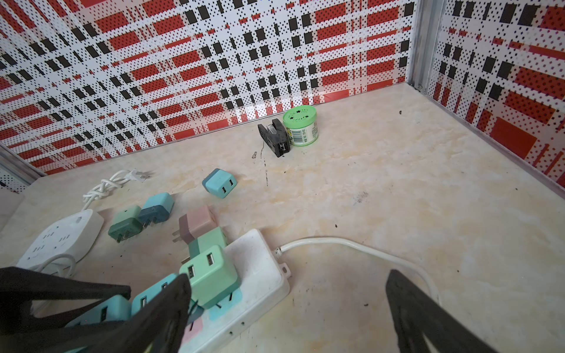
> If a gradient fades the image to black at its bottom edge, which of the pale blue socket block located at 220,181 or the light green plug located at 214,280 would be dimmed more?
the light green plug
> Of the pale blue socket block located at 220,181 and the light green plug, is the pale blue socket block located at 220,181 the one that isn't nearer the camera?
yes
> With y measured upward from the image's bottom edge, which of the white power strip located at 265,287 or the pale blue socket block located at 220,181 comes first when sorting by y descending?
the pale blue socket block
> Suppose a depth sensor read the pale blue socket block located at 220,181 as exactly as far away as the white power strip, and the reading for the white power strip was accurate. Was the reading for the pale blue socket block located at 220,181 too high or too low?
too low
